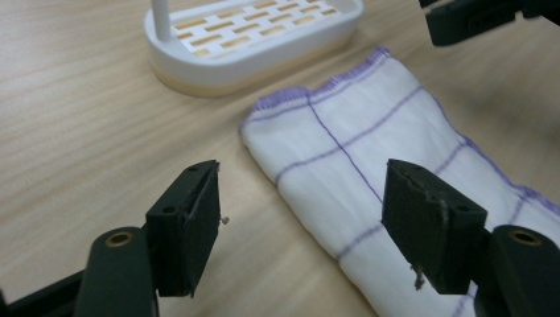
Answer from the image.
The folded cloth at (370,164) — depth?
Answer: 15.8 cm.
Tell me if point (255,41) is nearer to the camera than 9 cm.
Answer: Nope.
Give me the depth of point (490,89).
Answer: 24.0 cm.
